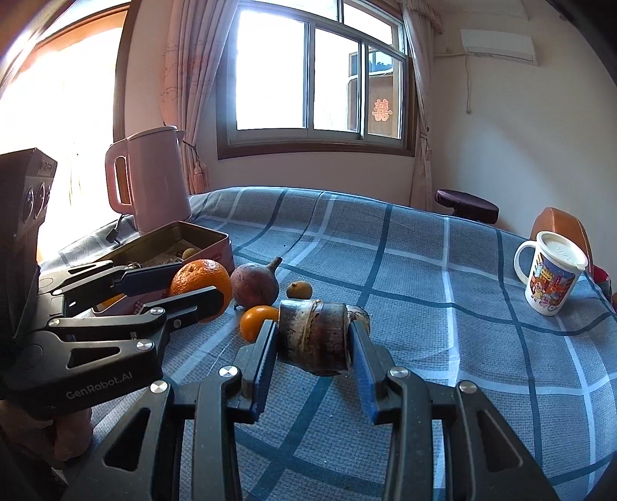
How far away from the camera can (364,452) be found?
4.56 inches

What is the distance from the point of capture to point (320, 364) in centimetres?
10.7

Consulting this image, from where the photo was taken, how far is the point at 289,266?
315 mm

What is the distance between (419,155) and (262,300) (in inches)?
91.69

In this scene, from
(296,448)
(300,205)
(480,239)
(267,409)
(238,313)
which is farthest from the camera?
(300,205)

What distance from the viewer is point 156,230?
0.319m

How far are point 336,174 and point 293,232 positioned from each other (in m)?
1.307

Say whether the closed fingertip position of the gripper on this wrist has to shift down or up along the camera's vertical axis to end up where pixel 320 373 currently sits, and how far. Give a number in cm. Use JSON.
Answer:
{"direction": "down", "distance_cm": 1.8}

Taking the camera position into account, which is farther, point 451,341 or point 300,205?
point 300,205

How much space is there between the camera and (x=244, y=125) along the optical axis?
1.146 metres

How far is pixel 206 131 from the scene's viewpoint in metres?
0.958

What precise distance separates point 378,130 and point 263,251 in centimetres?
195.7

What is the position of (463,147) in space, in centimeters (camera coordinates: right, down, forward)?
(151.0, -116.9, 177.8)

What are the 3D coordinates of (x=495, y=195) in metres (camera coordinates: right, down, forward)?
(1.760, -0.668, 1.683)

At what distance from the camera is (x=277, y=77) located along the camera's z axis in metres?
1.103

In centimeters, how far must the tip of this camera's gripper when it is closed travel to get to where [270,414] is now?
7.6

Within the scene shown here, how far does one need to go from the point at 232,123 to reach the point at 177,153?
33.18 inches

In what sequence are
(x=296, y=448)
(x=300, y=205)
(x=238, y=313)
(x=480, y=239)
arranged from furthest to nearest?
1. (x=300, y=205)
2. (x=480, y=239)
3. (x=238, y=313)
4. (x=296, y=448)

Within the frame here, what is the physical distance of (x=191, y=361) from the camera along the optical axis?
0.172 metres

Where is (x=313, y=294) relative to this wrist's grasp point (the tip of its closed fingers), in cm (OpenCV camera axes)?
(0.2, -0.4, 13.7)

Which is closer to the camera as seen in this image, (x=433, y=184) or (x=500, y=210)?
(x=500, y=210)

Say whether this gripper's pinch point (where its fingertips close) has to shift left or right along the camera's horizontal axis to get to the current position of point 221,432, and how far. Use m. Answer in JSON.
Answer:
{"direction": "left", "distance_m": 0.025}

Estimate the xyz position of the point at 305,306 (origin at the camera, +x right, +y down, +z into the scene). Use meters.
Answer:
(-0.003, 0.020, 0.116)

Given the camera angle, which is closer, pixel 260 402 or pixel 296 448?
pixel 260 402

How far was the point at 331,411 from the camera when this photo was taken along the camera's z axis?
146 mm

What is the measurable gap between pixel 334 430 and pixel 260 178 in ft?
4.313
